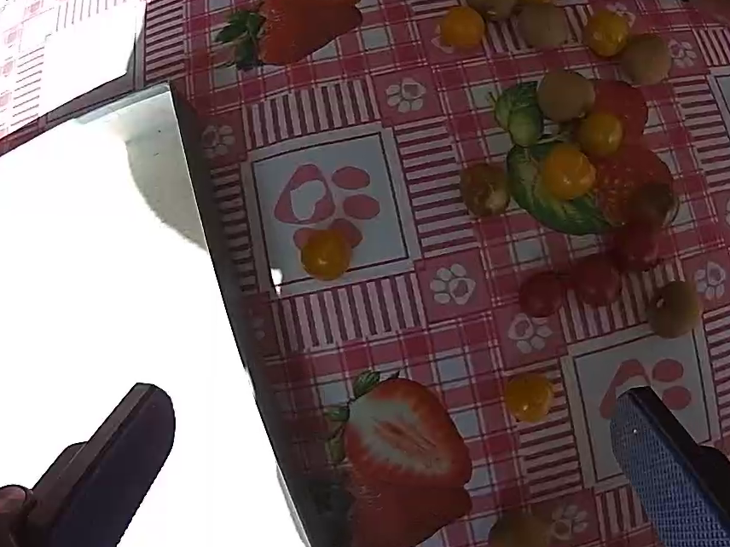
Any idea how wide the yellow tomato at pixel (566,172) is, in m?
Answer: 0.024
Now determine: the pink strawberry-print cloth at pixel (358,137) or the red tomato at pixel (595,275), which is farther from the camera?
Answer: pink strawberry-print cloth
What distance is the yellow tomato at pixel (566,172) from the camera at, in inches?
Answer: 8.6
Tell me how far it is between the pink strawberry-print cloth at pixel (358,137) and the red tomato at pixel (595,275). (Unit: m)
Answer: 0.125
